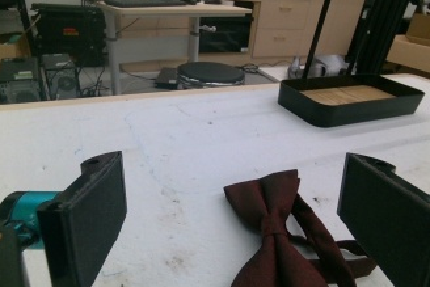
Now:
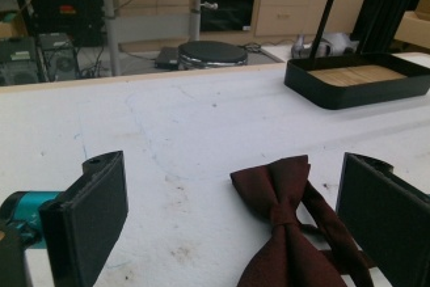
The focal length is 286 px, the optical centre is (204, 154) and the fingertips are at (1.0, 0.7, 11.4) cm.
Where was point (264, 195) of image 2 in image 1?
[255, 207]
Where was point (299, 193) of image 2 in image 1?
[289, 205]
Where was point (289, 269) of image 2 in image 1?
[277, 276]
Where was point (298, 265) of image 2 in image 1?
[286, 272]
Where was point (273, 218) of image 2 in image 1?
[263, 228]
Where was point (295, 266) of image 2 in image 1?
[283, 274]
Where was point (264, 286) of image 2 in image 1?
out of view
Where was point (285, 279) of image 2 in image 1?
[273, 286]
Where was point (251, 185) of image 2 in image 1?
[243, 198]
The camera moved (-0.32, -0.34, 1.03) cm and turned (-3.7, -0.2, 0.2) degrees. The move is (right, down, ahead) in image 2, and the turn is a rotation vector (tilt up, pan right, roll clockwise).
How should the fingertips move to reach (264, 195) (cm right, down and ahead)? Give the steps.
Same point in image 1: (255, 207)
Lens distortion: small
Without the rotation = (255, 207) rotated by (3.7, 0.2, -0.2) degrees = (256, 188)
Parallax in x = 256 - 264 = -8 px, too small to triangulate
Depth ~ 18.4 cm
Right of the camera = (x - centre x) * depth / focal length = (264 - 204) * 18.4 / 286 = 3.9 cm
Down from the camera = (y - centre y) * depth / focal length = (195 - 154) * 18.4 / 286 = 2.6 cm
Offset = (right, down, depth) - fingertips = (3.9, 2.6, 18.4) - (1.0, 0.7, 11.4) = (2.9, 1.9, 7.0) cm
Would closing now pinch that exact spot? no
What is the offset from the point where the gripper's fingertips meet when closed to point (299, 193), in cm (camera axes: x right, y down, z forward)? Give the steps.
Same point in image 1: (289, 205)
Lens distortion: small
Without the rotation = (289, 205) rotated by (3.7, 0.2, -0.2) degrees = (289, 186)
Parallax in x = 289 - 299 = -10 px
Pixels from centre = 289 - 204 = 85 px
Depth = (focal length * move right - pixels from centre * move ahead) / parallax = (286 * (-0.32) - 85 * 1.03) / (-10) = (-91.52 - 87.55) / (-10) = -179.07 / (-10) = 17.9 cm
Right of the camera = (x - centre x) * depth / focal length = (299 - 204) * 17.9 / 286 = 5.9 cm
Down from the camera = (y - centre y) * depth / focal length = (193 - 154) * 17.9 / 286 = 2.4 cm
Offset = (right, down, depth) - fingertips = (5.9, 2.4, 17.9) - (1.0, 0.7, 11.4) = (4.9, 1.7, 6.5) cm
Would closing now pinch that exact spot? no
